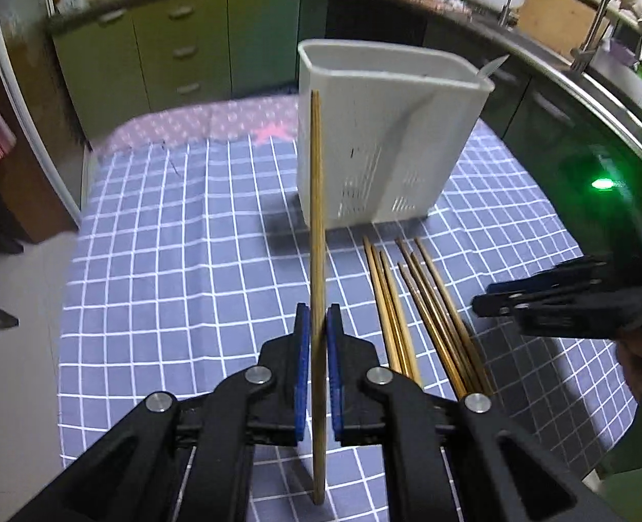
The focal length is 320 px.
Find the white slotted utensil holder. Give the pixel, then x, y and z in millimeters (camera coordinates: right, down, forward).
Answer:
(381, 146), at (45, -84, 220)

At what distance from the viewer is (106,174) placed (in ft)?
1.03

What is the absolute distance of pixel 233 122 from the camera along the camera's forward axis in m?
0.38

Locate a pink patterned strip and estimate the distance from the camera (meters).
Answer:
(196, 126), 0.372 meters

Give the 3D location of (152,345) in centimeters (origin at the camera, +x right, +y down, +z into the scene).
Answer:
(-13.3, 7.0, 22.1)

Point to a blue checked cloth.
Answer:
(176, 259)

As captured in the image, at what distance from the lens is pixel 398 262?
28.3cm

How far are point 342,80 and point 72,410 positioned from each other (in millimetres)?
316

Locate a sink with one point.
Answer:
[612,93]

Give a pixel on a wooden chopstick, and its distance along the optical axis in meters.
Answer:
[317, 218], 0.141 meters

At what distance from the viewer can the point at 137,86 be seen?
48.09 inches

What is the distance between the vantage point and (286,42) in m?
1.44

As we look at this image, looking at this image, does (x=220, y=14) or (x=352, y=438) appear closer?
(x=352, y=438)

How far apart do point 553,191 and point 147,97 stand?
1.79 metres

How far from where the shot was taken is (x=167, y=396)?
6.9 centimetres

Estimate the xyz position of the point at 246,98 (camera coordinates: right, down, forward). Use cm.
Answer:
(-43.8, -95.2, 165.1)

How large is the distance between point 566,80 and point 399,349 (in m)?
0.84

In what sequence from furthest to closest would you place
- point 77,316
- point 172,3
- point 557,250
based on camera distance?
1. point 172,3
2. point 557,250
3. point 77,316

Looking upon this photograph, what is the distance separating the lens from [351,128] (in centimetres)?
20.1

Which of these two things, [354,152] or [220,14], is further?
[220,14]

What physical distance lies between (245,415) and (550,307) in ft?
0.53

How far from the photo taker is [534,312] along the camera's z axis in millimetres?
148
